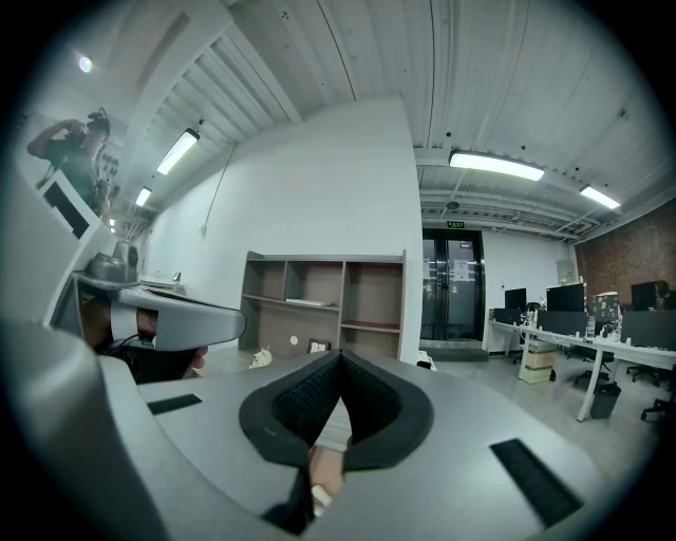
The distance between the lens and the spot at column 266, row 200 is 110 centimeters.
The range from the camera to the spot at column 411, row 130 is 137 centimeters.
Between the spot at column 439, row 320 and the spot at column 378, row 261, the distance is 337 centimeters.
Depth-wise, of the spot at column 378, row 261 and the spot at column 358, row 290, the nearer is the spot at column 378, row 261.
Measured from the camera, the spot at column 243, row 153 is 140 centimeters away.
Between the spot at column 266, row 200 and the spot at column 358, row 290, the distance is 96 centimeters.
